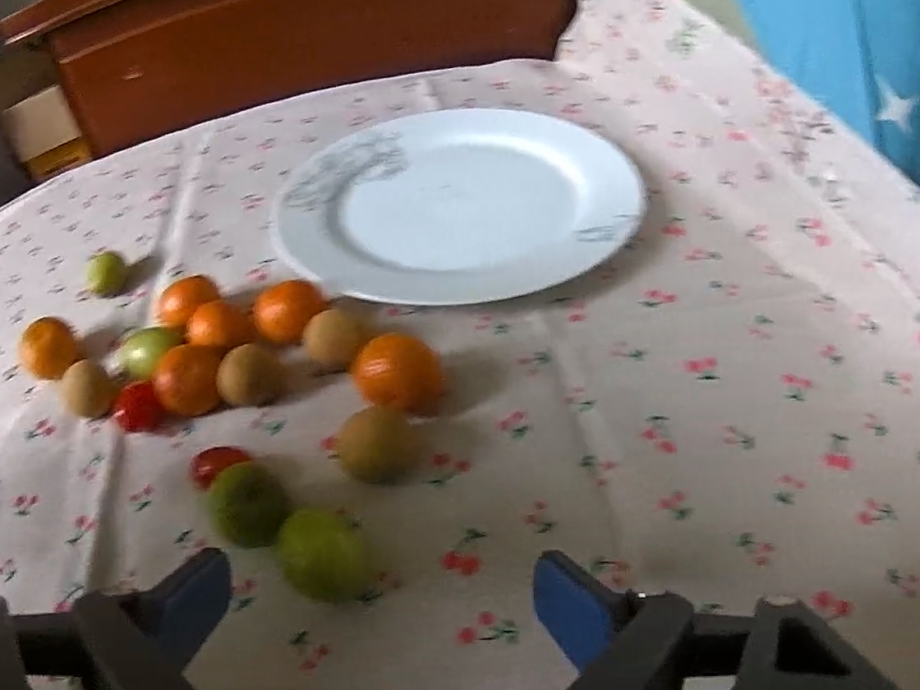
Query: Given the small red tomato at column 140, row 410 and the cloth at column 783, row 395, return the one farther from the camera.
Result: It's the small red tomato.
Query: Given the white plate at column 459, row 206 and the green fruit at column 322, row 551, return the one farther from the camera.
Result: It's the white plate.
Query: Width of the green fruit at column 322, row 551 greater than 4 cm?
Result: No
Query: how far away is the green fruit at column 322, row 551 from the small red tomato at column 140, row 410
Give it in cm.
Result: It's about 12 cm.
